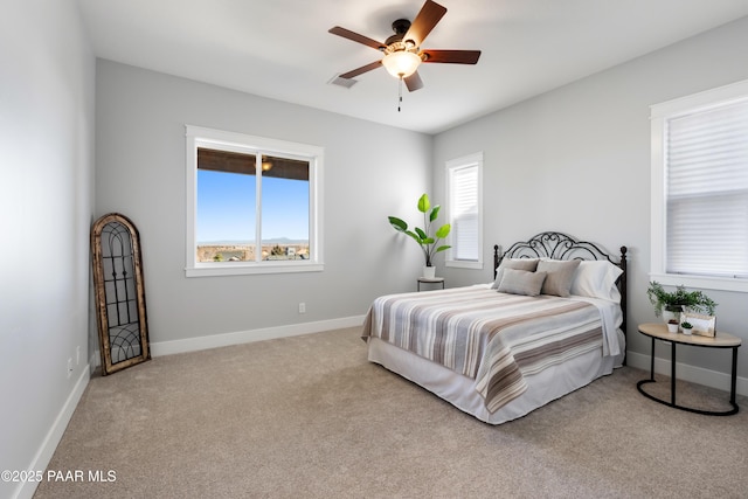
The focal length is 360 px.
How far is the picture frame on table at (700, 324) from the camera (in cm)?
260.0
